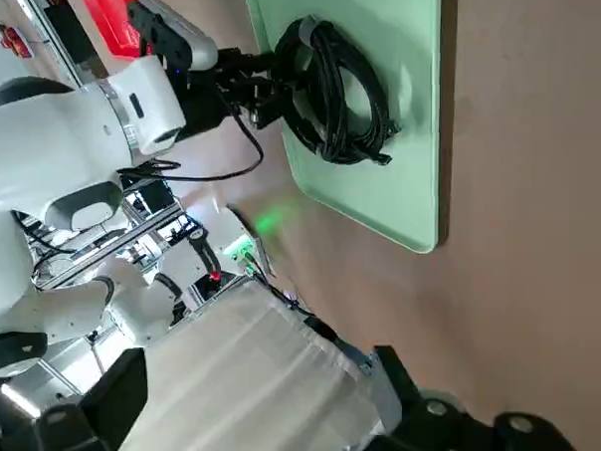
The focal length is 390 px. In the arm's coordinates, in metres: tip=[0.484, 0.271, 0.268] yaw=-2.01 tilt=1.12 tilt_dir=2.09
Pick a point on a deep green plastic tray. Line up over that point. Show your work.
Deep green plastic tray: pixel (387, 12)
Spot straight below the gripper: (578, 84)
Error right in the picture ≈ -0.161 m
Error up in the picture ≈ -0.013 m (as if seen from straight overhead; perspective puts the point's pixel above the landing spot)
Picture right, in the arm's axes = (cos(yaw), sin(yaw)) = (cos(-2.01), sin(-2.01)) = (-0.425, -0.905)
Picture up, in the arm's axes = (-sin(yaw), cos(yaw)) = (0.905, -0.425)
Move = error right × picture right + error up × picture up = -0.161 × (-0.425, -0.905) + (-0.013) × (0.905, -0.425) = (0.057, 0.151) m
Goal = tip + move = (0.484, 0.271) + (0.057, 0.151) = (0.541, 0.422) m
Distance to move = √(0.057² + 0.151²) = 0.161 m
Lined up to begin with (within 0.02 m)? 0.161 ≥ 0.02, so no
